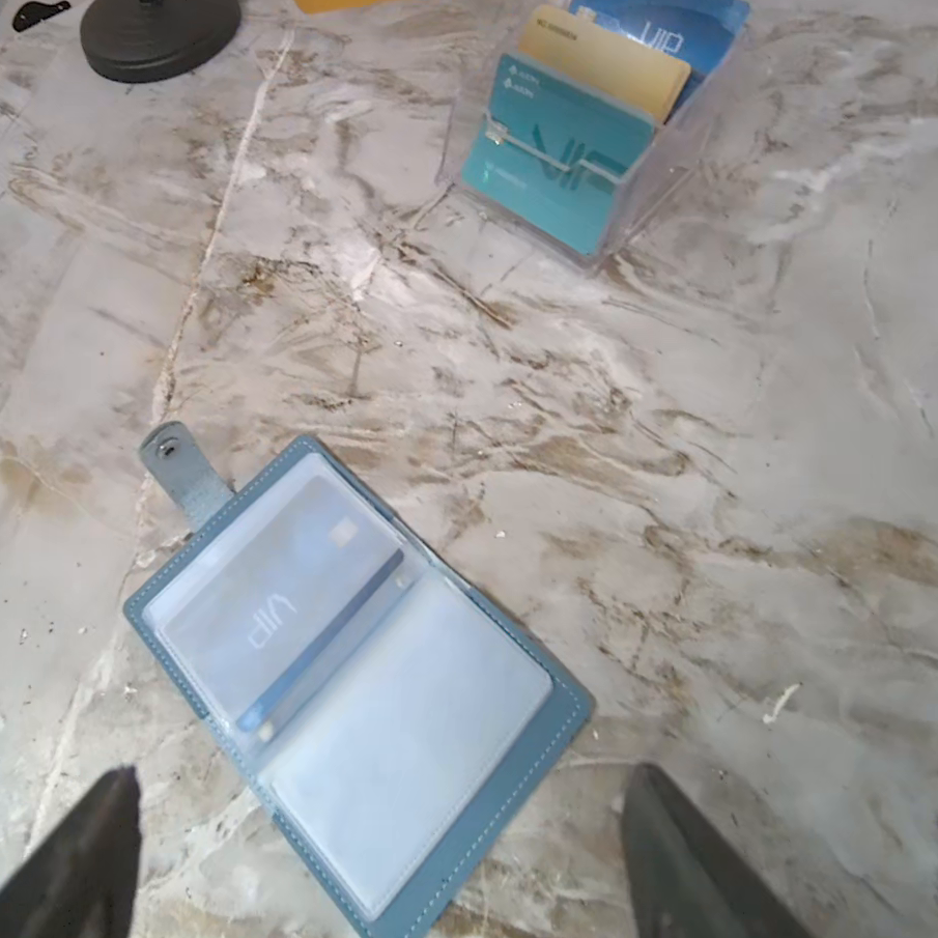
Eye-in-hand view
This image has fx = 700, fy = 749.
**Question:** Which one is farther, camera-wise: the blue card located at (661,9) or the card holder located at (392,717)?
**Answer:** the blue card

